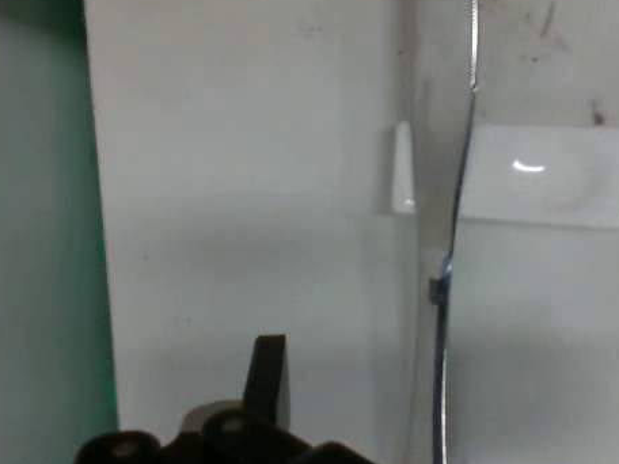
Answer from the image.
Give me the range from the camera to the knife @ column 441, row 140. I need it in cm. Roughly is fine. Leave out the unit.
28
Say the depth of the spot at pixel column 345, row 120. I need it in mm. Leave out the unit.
288
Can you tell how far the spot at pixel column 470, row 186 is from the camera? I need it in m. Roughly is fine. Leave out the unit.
0.26
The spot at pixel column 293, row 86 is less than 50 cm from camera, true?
yep
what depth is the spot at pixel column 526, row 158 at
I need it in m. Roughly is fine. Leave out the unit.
0.26
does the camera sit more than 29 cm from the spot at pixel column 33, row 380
yep
